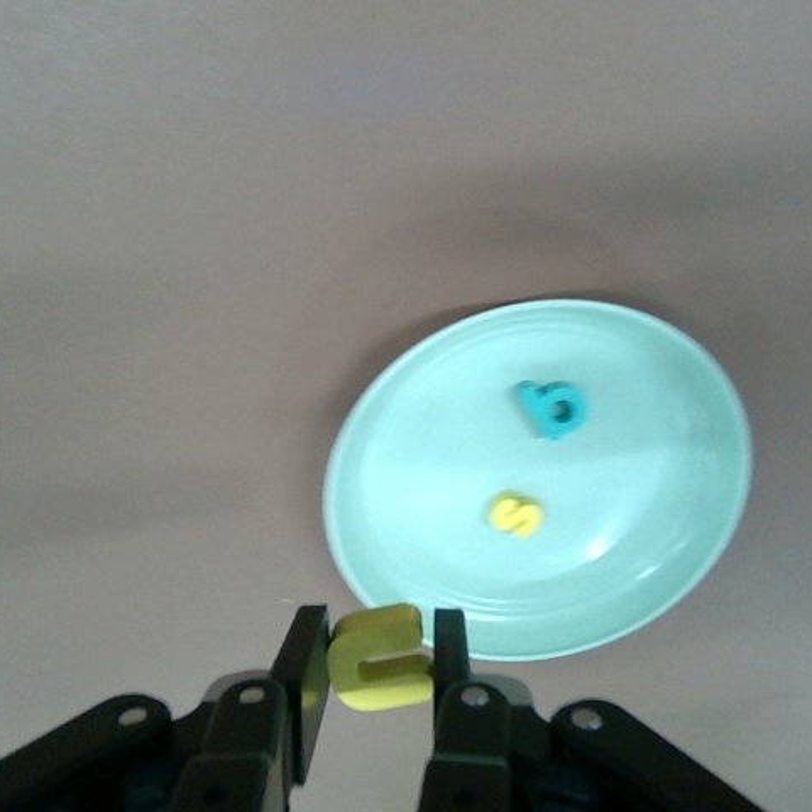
The width of the blue plate is 195 mm.
